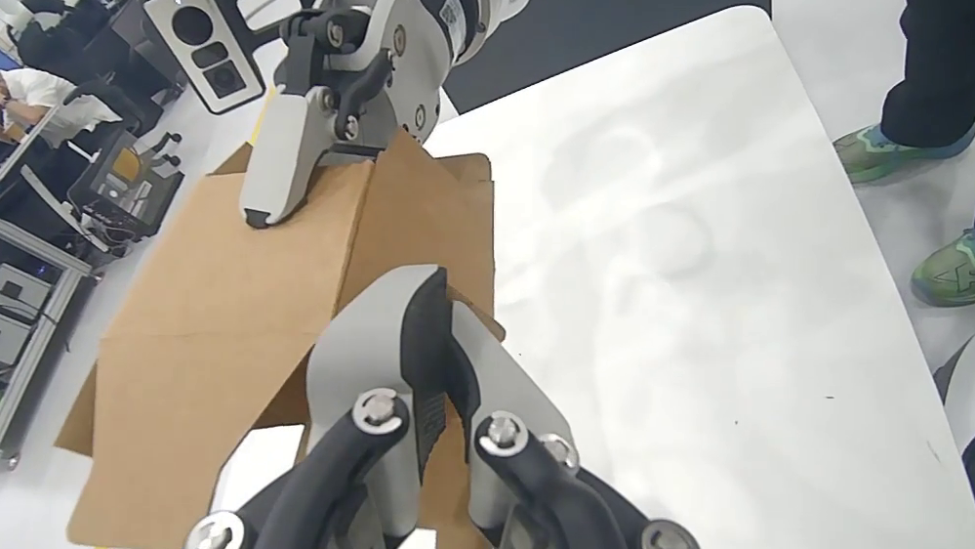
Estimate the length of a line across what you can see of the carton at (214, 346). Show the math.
Physical size ≈ 20.6 cm
Opposite edges: (63, 448), (488, 164)
Size in the image = √((488 - 63)² + (448 - 164)²) = 511 px
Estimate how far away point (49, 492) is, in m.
1.976
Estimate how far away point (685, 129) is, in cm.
41.0
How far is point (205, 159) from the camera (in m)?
2.790
